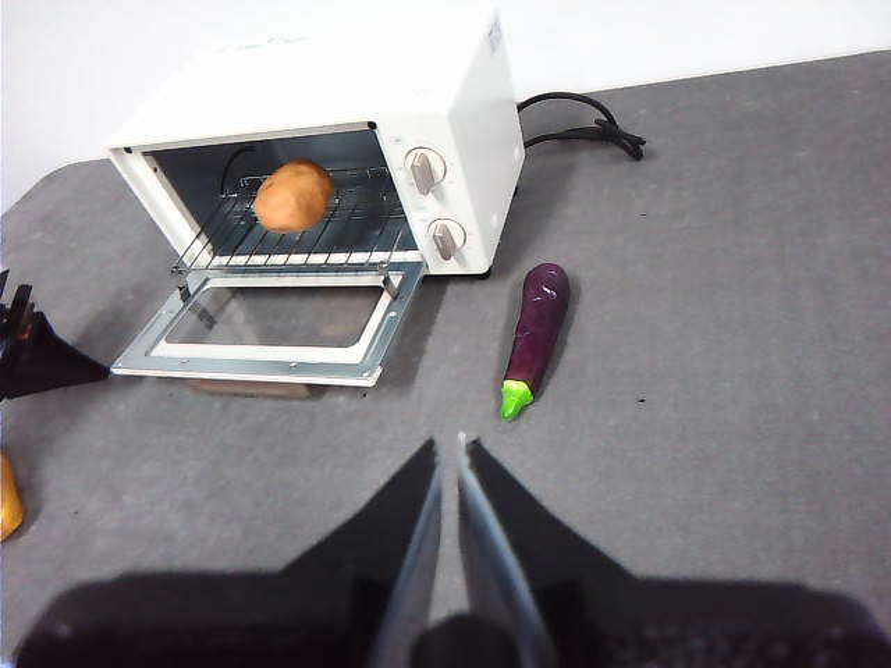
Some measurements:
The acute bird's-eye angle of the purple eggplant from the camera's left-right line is 72°.
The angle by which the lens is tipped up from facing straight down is 45°.
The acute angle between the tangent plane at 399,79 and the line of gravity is 89°.
